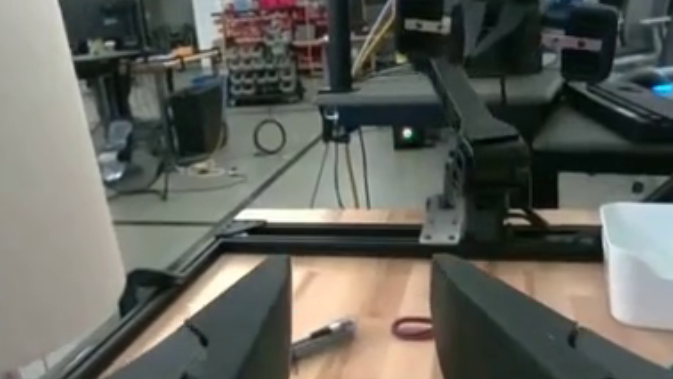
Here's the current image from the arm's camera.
**Question:** What depth does the camera see the surface at column 280, row 80 at? Answer in feet. Don't use digits.
**Answer:** seventeen feet

**Question:** Using depth, how far is the surface at column 198, row 66 from the surface at column 289, row 27? Answer in feet. Don't use digits.
**Answer:** three feet

**Question:** Work out whether the surface at column 198, row 66 or the surface at column 451, row 48 is the more distant one.
**Answer:** the surface at column 198, row 66

